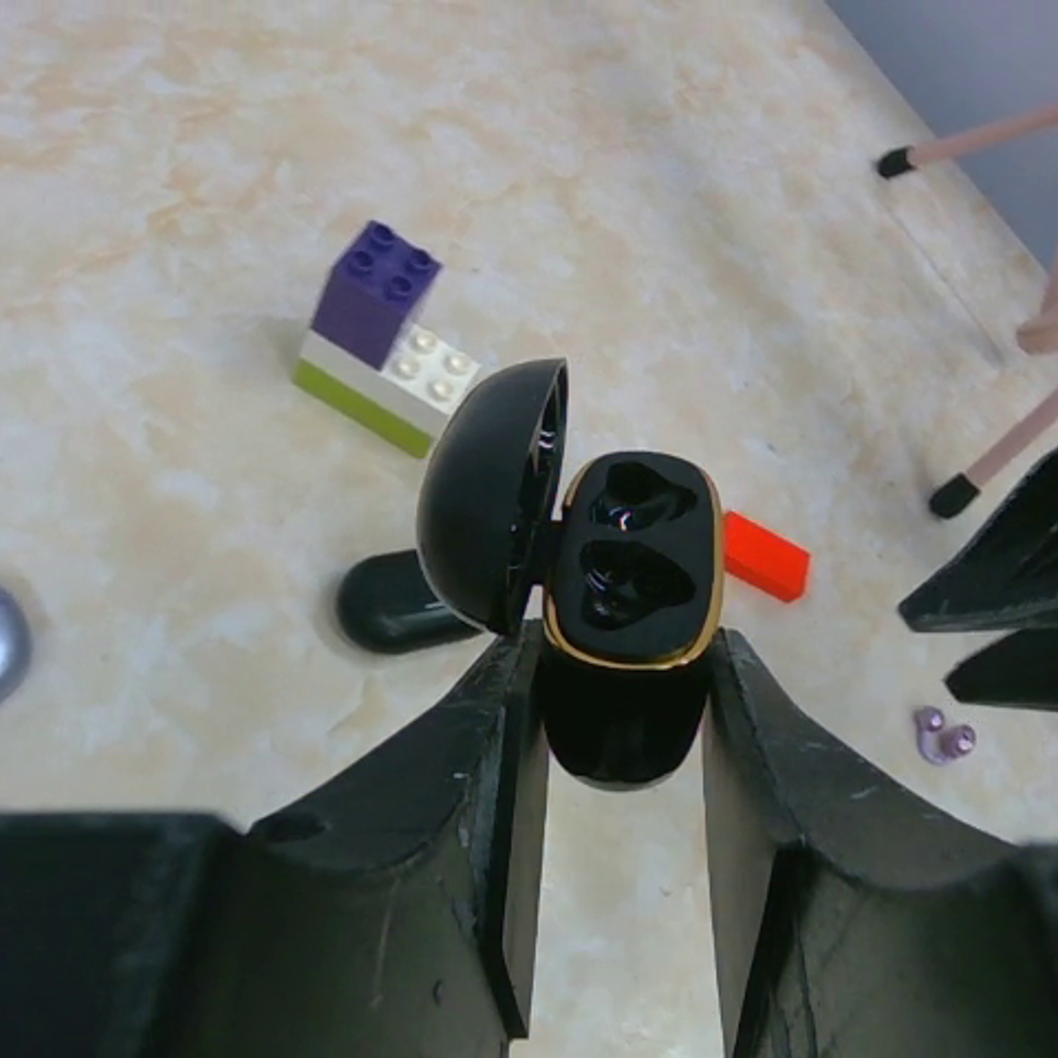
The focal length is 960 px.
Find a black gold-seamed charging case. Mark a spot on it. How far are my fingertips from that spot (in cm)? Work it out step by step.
Where the fingertips would meet: at (621, 653), depth: about 14.9 cm
Black gold-seamed charging case: at (622, 560), depth: about 12.9 cm
Ahead = object depth - fingertip depth = 12.9 - 14.9 = -2.0 cm
Right of the fingertips: about 0.0 cm
Down from the fingertips: about -1.5 cm
Total distance = sqrt(ahead^2 + right^2 + down^2) = sqrt((-2.0)^2 + 0.0^2 + (-1.5)^2) = 2.5 cm
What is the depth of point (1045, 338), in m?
0.631
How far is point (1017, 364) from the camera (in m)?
0.669
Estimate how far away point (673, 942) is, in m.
0.374
